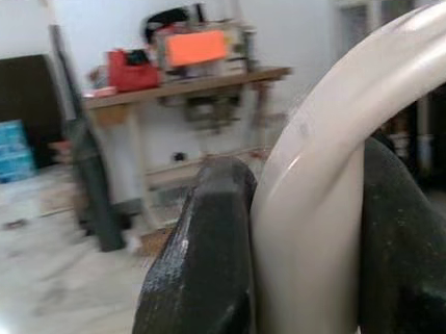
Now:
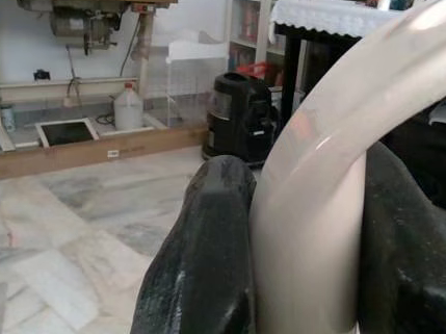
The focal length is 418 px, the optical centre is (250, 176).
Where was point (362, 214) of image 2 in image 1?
on the gripper
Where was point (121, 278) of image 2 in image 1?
out of view
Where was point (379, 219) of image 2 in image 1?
on the gripper
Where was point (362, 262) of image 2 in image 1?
on the gripper
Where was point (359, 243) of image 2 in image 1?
on the gripper
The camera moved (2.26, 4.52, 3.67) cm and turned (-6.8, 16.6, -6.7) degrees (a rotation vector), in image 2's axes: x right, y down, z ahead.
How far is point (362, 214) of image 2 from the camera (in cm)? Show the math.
In image 1: it moves with the camera, so can't triangulate
Estimated depth ≈ 6.7 cm
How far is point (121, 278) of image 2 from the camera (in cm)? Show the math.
In image 1: out of view, so can't triangulate
Estimated depth ≈ 118.0 cm
